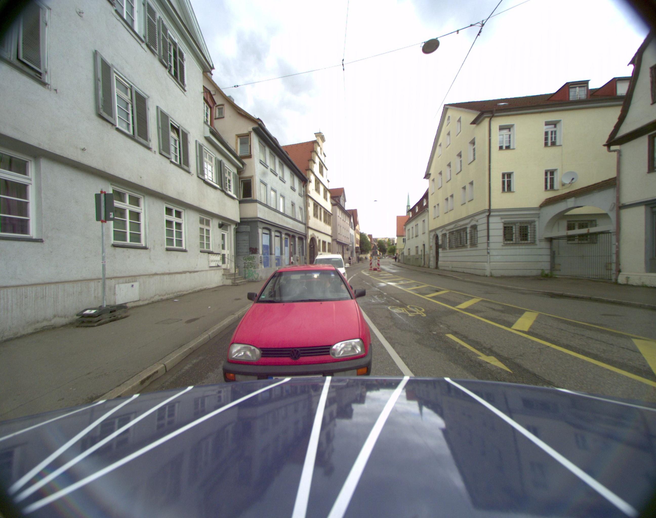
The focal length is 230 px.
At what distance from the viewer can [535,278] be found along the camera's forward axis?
1479cm

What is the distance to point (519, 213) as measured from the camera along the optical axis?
15.2 meters

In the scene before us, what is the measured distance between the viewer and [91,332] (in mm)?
4842

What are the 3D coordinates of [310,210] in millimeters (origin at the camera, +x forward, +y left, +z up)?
(24564, 2048, 5484)

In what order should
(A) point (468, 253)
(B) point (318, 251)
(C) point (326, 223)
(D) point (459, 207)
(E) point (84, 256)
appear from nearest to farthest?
1. (E) point (84, 256)
2. (A) point (468, 253)
3. (D) point (459, 207)
4. (B) point (318, 251)
5. (C) point (326, 223)

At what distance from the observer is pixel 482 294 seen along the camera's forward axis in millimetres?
9822

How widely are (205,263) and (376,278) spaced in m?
11.8

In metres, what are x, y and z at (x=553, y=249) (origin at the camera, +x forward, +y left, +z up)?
(14.84, -14.43, 0.76)

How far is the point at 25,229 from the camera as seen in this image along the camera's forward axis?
4.50m

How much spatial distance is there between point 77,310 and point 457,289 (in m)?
13.6

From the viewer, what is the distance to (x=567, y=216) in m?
14.8

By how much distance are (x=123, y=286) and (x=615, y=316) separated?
1334 centimetres

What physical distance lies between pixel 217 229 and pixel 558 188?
20.9 meters

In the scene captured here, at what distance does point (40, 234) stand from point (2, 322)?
5.61 ft

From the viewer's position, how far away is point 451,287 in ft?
40.3

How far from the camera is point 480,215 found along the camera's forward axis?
1633 cm

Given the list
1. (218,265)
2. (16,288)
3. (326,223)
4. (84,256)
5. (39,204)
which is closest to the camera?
(16,288)

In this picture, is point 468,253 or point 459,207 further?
point 459,207

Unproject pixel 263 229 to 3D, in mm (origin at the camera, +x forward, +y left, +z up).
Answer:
(14868, 4263, 2069)

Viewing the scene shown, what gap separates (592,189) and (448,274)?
30.0ft

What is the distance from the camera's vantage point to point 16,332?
13.6 ft

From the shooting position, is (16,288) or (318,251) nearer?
(16,288)

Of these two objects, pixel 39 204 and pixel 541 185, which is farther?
pixel 541 185
